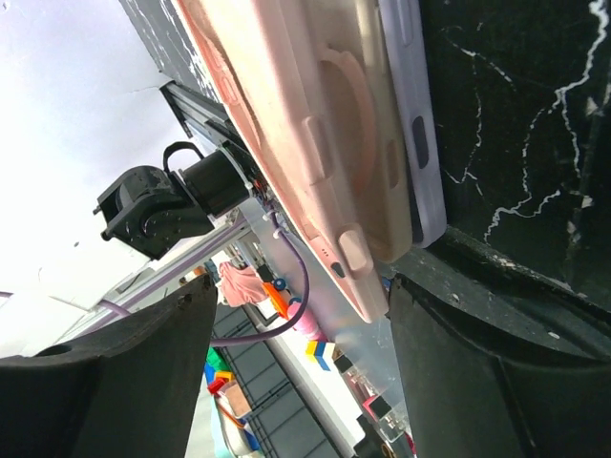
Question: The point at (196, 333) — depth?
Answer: Roughly 12.1 cm.

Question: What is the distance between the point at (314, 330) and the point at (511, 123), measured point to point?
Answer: Close to 68.7 cm.

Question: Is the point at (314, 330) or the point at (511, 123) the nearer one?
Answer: It's the point at (511, 123).

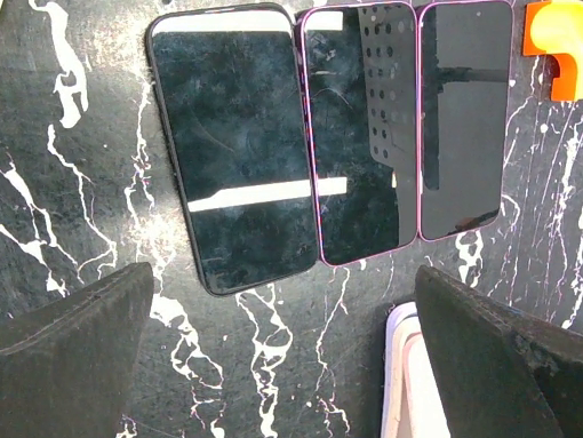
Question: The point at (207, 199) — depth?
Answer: Roughly 23.1 cm.

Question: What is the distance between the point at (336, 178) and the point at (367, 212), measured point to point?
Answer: Close to 3.1 cm.

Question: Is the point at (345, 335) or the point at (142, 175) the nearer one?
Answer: It's the point at (142, 175).

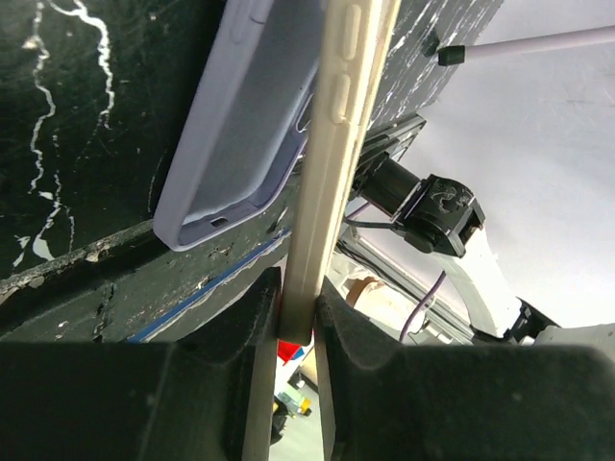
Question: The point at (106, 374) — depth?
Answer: Roughly 3.2 cm.

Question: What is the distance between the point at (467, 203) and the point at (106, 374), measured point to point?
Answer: Close to 46.3 cm.

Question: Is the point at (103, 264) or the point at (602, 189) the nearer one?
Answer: It's the point at (103, 264).

